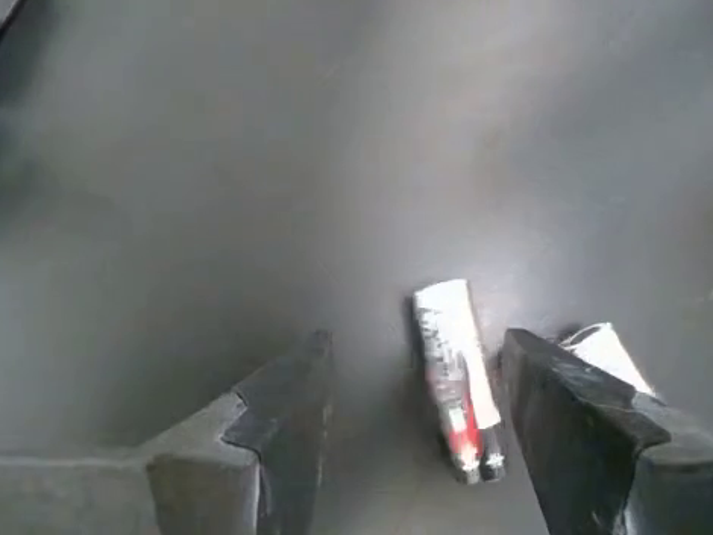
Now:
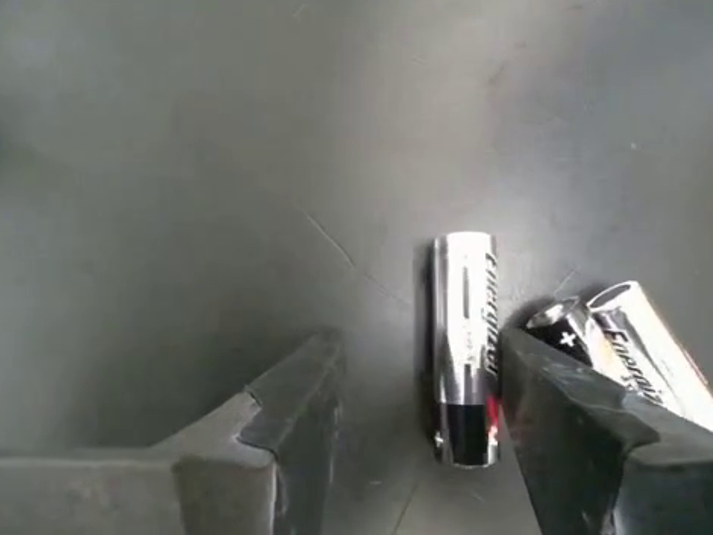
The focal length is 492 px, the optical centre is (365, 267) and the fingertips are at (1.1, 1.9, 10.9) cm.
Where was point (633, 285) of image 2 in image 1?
[604, 327]
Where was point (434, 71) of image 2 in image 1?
[437, 132]
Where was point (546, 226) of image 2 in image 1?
[528, 271]
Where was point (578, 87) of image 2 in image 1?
[567, 145]
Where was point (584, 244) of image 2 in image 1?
[562, 288]
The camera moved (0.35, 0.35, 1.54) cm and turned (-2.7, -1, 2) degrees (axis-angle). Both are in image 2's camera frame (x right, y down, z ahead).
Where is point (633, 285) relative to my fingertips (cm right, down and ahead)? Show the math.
In image 1: (604, 327)
Lens distortion: small
With the camera's turn undone = (604, 327) rotated by (2.7, 1, -2) degrees = (615, 295)
Disparity in x = 615 - 633 = -18 px
Pixels from centre = 615 - 365 = 250 px
Depth = (focal length * move right - pixels from centre * move ahead) / disparity = (492 * 0.35 - 250 * 1.54) / (-18) = (172.2 - 385) / (-18) = -212.8 / (-18) = 11.8 cm
Right of the camera = (x - centre x) * depth / focal length = (633 - 365) * 11.8 / 492 = 6.4 cm
Down from the camera = (y - centre y) * depth / focal length = (285 - 267) * 11.8 / 492 = 0.4 cm
From the fingertips = (right, down, depth) - fingertips = (6.4, 0.4, 11.8) - (1.1, 1.9, 10.9) = (5.3, -1.5, 0.9) cm
Between the fingers? no
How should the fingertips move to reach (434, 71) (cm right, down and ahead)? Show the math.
In image 1: (437, 132)
Lens distortion: small
With the camera's turn undone = (437, 132) rotated by (2.7, 1, -2) degrees = (442, 104)
Disparity in y = 104 - 71 = 33 px
Pixels from centre = 104 - 267 = -163 px
Depth = (focal length * move down - pixels from centre * move ahead) / disparity = (492 * 0.35 - (-163) * 1.54) / 33 = (172.2 - (-251.02)) / 33 = 423.22 / 33 = 12.8 cm
Right of the camera = (x - centre x) * depth / focal length = (434 - 365) * 12.8 / 492 = 1.8 cm
Down from the camera = (y - centre y) * depth / focal length = (71 - 267) * 12.8 / 492 = -5.1 cm
From the fingertips = (right, down, depth) - fingertips = (1.8, -5.1, 12.8) - (1.1, 1.9, 10.9) = (0.7, -7.0, 1.9) cm
Between the fingers? no
